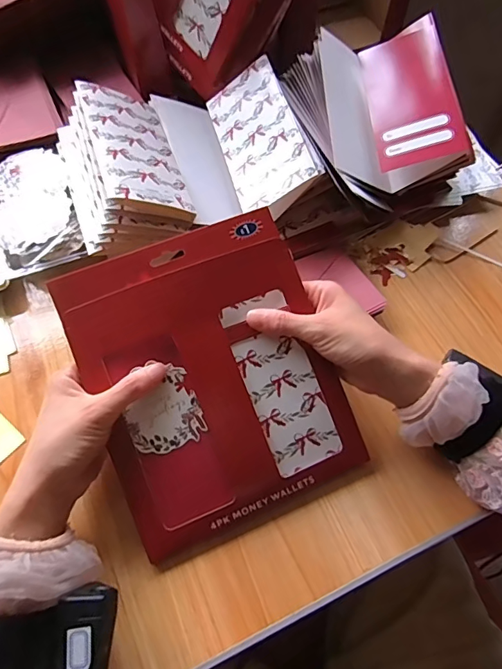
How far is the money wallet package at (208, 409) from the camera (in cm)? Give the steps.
Opposite edges: (154, 244), (256, 513)
Real span ≈ 23.4 cm
Span in the image = √((256 - 154)² + (513 - 244)²) = 288 px
Focal length ≈ 440 px
Depth = focal length · real span / span in the image = 440 · 23.4 / 288 = 35.8 cm
